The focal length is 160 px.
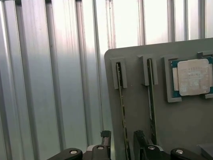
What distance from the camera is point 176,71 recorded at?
188 mm

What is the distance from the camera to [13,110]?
226 millimetres

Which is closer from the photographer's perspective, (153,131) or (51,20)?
(153,131)

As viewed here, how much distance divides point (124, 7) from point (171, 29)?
0.223ft

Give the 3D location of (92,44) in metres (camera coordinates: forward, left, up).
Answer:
(0.216, 0.018, 0.047)

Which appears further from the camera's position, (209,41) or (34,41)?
(34,41)

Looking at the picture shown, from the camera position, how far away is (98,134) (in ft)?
0.72

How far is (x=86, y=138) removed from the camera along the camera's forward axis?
22.2 centimetres

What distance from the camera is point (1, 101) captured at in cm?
22.6

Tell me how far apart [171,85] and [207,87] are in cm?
4.4

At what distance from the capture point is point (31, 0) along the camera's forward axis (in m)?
0.22

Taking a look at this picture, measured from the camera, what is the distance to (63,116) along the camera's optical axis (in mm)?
222

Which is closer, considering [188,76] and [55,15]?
[188,76]

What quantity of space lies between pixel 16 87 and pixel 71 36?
4.10 inches

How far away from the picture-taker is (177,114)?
202mm

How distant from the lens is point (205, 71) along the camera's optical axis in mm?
185

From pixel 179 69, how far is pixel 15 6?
0.23 metres

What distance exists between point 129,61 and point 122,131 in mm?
91

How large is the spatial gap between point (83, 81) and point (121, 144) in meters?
0.10

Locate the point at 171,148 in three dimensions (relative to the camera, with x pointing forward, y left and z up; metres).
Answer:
(0.205, -0.089, -0.093)

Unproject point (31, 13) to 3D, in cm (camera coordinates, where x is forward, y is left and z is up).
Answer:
(21.9, 10.0, 8.8)
